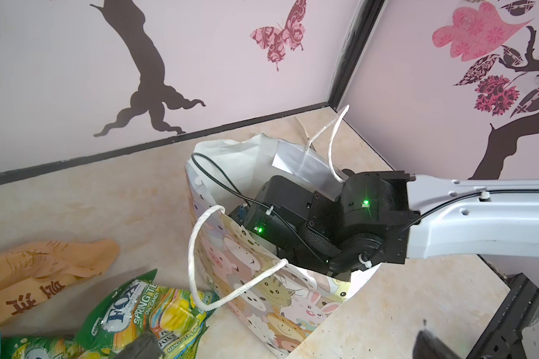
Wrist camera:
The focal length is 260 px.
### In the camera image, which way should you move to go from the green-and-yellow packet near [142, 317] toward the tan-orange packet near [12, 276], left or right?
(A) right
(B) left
B

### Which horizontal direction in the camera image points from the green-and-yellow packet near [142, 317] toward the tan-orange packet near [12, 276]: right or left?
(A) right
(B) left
B

